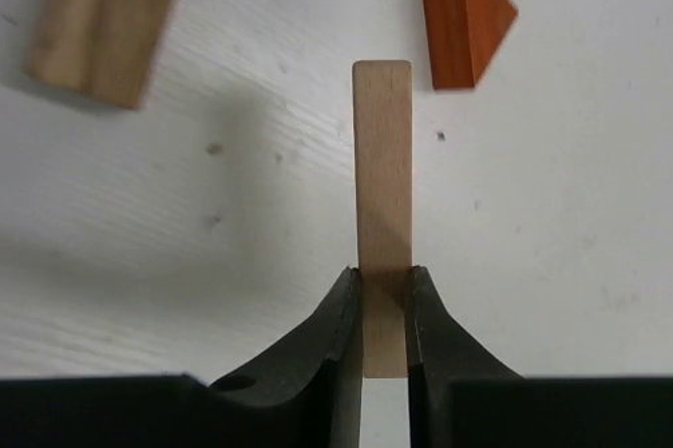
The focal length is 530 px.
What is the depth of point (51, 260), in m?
0.168
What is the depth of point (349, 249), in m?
0.226
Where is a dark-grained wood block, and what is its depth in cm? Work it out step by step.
Pixel: (471, 14)
Edges: (425, 20), (515, 9)
Size in pixels = sqrt((515 - 425)**2 + (20 - 9)**2) = 91 px
True size ~ 3.8 cm
Depth = focal length * true size / size in pixels = 530 * 3.8 / 91 = 22.1 cm
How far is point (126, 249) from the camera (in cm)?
17.9
